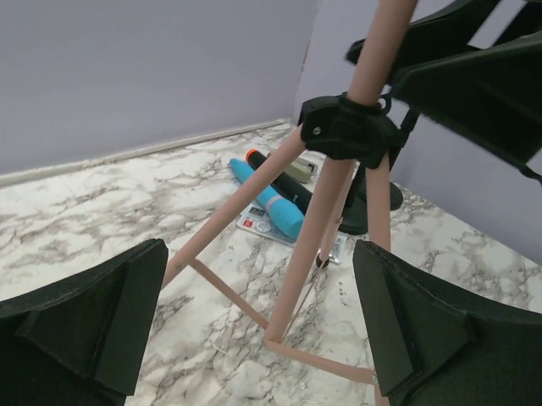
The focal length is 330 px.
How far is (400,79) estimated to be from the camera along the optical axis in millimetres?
156

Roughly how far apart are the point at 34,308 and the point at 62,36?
543 mm

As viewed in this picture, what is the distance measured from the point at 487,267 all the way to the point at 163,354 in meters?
0.549

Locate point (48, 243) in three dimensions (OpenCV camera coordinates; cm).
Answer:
(-29.2, 4.7, 42.6)

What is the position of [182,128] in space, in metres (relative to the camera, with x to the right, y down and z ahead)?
(-0.199, -0.170, 0.720)

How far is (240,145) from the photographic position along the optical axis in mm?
751

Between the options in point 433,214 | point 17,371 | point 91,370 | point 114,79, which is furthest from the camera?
point 433,214

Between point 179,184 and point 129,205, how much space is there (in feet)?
0.320

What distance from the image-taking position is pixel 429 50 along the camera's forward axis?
223 millimetres

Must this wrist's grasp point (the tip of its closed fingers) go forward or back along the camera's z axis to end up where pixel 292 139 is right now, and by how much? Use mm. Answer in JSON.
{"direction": "forward", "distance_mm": 52}

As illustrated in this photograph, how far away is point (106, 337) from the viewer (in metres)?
0.096

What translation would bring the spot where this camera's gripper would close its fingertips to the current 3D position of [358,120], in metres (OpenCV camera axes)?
(0.054, -0.067, 0.036)

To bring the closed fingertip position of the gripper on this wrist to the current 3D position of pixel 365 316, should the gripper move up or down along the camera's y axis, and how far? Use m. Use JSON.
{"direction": "down", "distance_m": 0.025}

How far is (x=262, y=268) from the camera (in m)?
0.468

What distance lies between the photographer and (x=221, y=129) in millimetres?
800

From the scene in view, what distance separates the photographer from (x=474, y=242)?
636 millimetres

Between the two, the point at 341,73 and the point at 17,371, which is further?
the point at 341,73

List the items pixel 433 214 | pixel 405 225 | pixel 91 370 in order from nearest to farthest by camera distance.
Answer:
pixel 91 370 < pixel 405 225 < pixel 433 214

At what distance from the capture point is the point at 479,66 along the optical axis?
5.97 inches

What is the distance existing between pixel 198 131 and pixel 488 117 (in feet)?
2.186

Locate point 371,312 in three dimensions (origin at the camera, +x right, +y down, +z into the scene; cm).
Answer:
(3.7, 4.0, 12.5)

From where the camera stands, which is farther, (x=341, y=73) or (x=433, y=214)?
(x=341, y=73)

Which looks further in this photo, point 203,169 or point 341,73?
point 341,73

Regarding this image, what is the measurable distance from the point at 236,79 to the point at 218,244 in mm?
436

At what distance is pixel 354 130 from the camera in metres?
0.185

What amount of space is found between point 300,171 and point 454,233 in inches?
12.83

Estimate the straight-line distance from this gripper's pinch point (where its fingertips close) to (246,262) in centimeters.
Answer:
32.9
